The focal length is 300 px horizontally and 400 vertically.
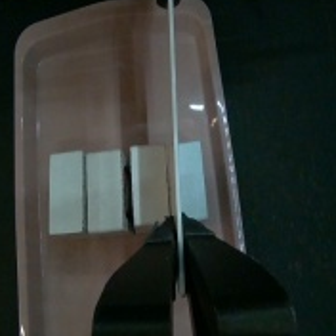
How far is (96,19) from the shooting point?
0.244 metres

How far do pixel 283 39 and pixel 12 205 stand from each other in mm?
233

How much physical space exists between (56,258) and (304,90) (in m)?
0.208

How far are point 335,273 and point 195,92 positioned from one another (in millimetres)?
137

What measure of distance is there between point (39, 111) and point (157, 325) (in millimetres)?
208

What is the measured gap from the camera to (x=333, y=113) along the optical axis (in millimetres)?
226

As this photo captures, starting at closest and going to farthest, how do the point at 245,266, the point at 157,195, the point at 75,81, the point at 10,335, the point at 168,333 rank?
the point at 168,333, the point at 245,266, the point at 157,195, the point at 10,335, the point at 75,81

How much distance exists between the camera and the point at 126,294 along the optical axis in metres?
0.077

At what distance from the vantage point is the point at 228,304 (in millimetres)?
77

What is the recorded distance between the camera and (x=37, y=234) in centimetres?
21.8

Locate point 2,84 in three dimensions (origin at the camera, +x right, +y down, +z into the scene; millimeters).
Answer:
(-139, -52, 250)

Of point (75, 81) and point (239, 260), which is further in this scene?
point (75, 81)

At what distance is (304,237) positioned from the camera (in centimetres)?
20.7

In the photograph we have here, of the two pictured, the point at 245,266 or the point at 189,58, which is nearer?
the point at 245,266

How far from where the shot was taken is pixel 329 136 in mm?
223

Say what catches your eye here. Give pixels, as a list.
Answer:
- blade [176, 113]

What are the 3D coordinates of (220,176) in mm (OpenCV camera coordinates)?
(37, 5, 213)

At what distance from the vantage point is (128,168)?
181 millimetres
